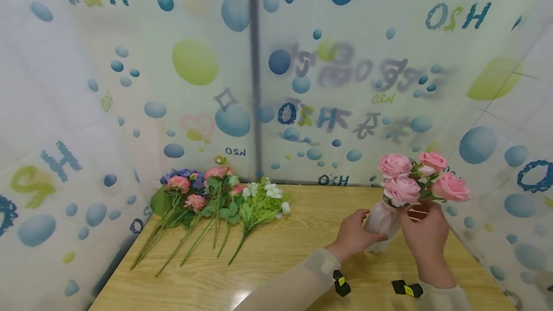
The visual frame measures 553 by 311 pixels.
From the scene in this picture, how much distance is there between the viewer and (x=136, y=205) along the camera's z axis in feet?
1.958

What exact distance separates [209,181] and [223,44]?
46.3cm

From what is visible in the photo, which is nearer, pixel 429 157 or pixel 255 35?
pixel 429 157

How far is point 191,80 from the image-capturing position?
23.79 inches

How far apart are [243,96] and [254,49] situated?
146 mm

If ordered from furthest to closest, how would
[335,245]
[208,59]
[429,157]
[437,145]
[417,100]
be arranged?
[437,145] > [417,100] > [208,59] > [335,245] > [429,157]

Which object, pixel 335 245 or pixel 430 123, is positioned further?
pixel 430 123

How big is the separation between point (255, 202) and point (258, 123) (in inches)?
11.31

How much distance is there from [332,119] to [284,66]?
0.790 ft

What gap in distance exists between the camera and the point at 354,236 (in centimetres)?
50.1

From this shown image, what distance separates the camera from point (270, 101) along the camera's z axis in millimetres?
644

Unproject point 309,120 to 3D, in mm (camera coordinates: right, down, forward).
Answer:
(97, -130, 703)

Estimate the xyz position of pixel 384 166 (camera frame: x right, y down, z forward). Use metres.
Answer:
(0.235, 0.029, 0.465)

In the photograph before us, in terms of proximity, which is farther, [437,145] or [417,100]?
[437,145]

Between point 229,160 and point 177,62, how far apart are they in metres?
0.394

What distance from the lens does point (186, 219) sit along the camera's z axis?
2.150 feet

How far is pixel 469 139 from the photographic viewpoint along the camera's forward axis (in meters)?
0.627

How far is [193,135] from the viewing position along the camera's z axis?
72.6 centimetres

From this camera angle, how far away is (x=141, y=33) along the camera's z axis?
517mm

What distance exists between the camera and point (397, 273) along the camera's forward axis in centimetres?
54.3

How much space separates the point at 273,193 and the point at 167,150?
41.5 centimetres

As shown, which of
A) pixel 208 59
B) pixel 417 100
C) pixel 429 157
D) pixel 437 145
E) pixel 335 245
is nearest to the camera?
pixel 429 157

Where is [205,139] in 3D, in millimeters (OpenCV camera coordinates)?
(-273, -61, 740)
